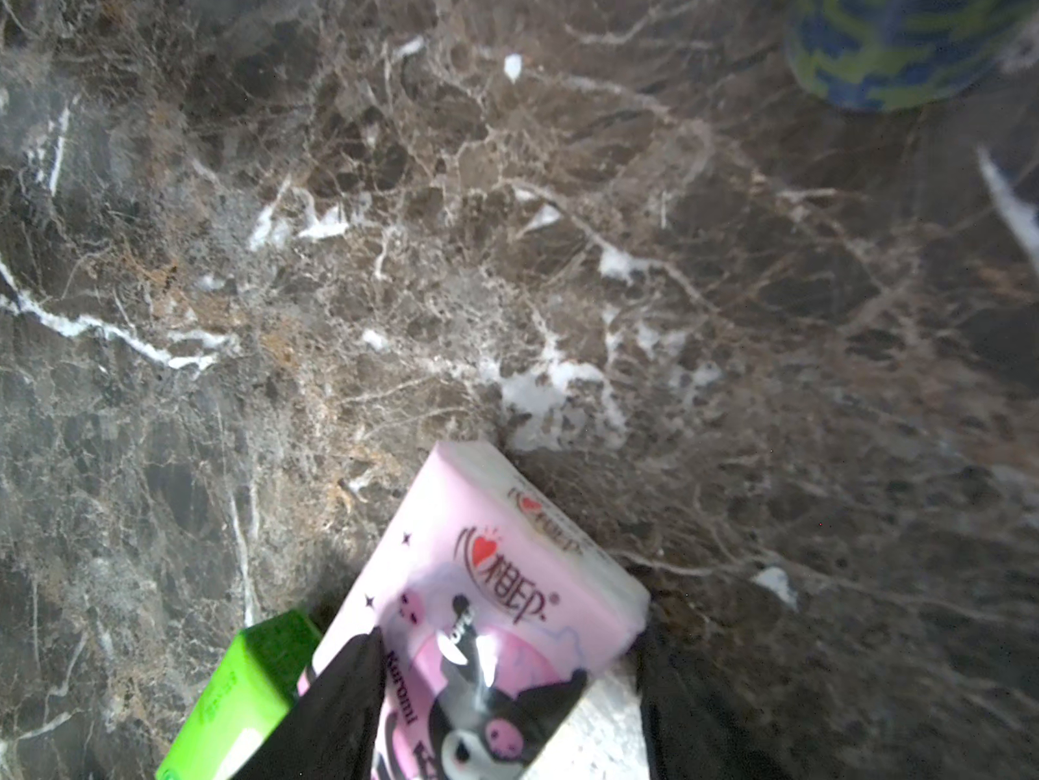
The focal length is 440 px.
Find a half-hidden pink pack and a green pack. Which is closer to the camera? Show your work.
Half-hidden pink pack: at (505, 608), depth ≈ 8.3 cm
Green pack: at (245, 702), depth ≈ 10.9 cm
Depths: 8.3 < 10.9
Closer: half-hidden pink pack
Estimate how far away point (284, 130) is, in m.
0.15
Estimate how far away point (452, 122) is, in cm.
12.7
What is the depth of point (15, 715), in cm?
20.0
